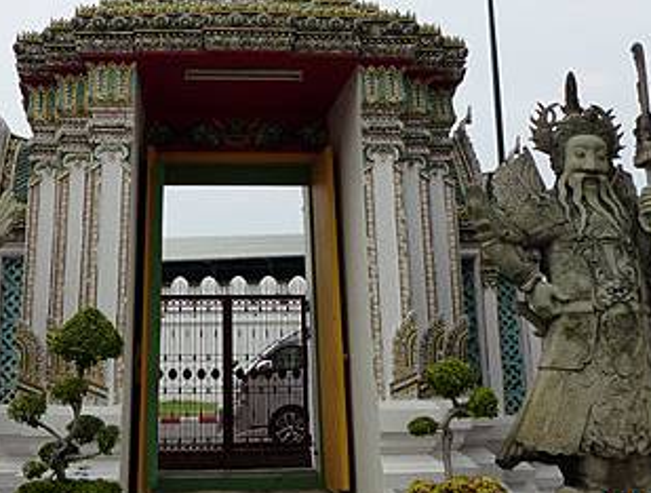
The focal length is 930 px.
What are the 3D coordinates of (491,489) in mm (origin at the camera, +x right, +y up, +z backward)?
(1042, -1526, -6139)

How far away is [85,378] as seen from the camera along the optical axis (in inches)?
264

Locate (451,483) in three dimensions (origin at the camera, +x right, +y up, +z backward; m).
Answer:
(0.80, -1.50, -6.17)

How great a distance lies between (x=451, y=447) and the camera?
706 cm

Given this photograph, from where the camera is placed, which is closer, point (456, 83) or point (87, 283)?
point (87, 283)

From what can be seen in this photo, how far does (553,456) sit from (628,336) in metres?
0.98

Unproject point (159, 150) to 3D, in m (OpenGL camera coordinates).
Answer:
(-1.56, 0.90, -8.56)

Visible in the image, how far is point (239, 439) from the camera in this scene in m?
11.3

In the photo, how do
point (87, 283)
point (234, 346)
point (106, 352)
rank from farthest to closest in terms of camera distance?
1. point (234, 346)
2. point (87, 283)
3. point (106, 352)

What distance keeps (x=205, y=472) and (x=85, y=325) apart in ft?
12.2

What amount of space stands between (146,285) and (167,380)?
8.85 feet

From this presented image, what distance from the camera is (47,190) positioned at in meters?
7.49

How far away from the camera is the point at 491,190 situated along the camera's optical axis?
7.24m

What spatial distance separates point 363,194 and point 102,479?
288 centimetres

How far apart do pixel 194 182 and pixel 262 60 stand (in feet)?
6.51

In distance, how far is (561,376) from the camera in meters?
6.58

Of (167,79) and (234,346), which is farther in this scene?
(234,346)

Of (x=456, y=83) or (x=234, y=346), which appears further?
(x=234, y=346)

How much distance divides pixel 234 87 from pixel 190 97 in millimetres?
511

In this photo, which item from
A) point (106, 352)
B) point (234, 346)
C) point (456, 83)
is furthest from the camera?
point (234, 346)

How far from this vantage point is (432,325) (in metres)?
7.31

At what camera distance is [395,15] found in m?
7.66

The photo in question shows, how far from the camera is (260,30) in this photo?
731 centimetres
